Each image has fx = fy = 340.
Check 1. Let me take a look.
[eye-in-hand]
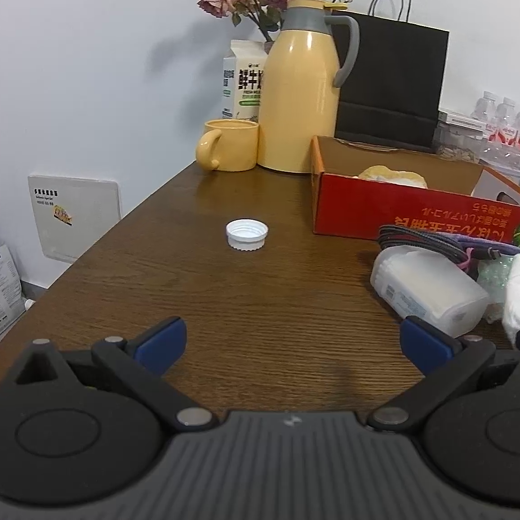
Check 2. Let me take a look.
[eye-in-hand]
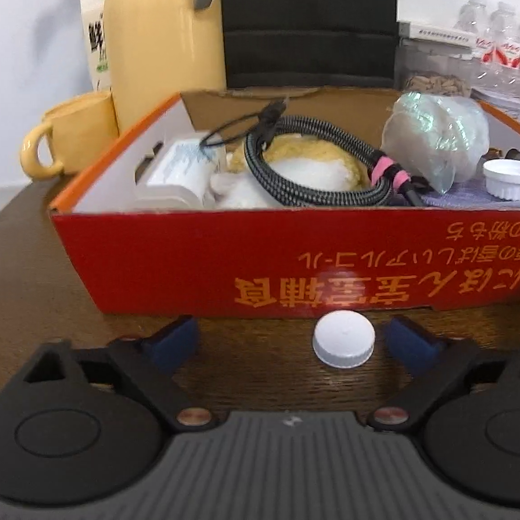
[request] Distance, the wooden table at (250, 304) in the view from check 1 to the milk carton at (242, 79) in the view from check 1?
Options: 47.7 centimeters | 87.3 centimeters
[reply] 47.7 centimeters
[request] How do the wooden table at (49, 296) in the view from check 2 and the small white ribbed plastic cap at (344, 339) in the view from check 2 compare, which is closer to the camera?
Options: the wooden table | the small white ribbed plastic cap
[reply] the small white ribbed plastic cap
